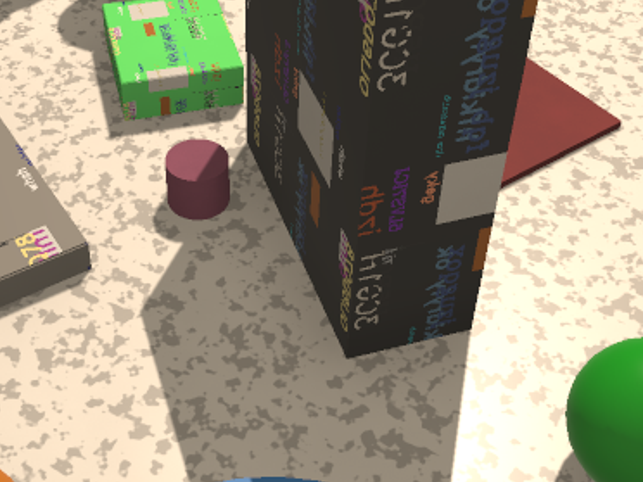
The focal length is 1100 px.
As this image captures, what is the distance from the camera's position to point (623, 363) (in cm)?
43.9

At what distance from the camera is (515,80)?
0.422 meters

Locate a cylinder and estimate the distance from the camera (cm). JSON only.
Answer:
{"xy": [197, 178], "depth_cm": 55.2}

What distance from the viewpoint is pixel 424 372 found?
50.9cm

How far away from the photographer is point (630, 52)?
0.693 m

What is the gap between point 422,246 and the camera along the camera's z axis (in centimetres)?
47.3

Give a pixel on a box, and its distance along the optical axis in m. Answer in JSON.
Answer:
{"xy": [379, 56], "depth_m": 0.390}

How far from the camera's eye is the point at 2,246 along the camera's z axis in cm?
52.6
